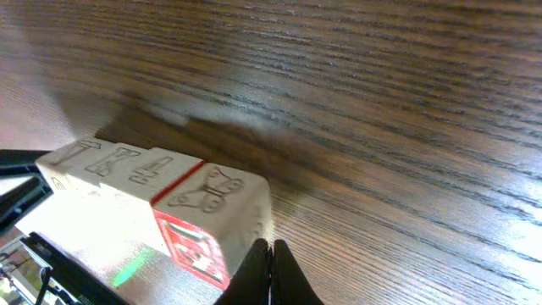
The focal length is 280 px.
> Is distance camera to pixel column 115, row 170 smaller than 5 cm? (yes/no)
no
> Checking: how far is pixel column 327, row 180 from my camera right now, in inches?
Around 3.4 in.
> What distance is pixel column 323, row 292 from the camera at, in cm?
I'd estimate 11.8 cm.
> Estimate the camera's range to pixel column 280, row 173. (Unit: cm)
Close to 9.6 cm.
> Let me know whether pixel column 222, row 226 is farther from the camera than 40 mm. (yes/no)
yes
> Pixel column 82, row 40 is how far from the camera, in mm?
118 mm or so.
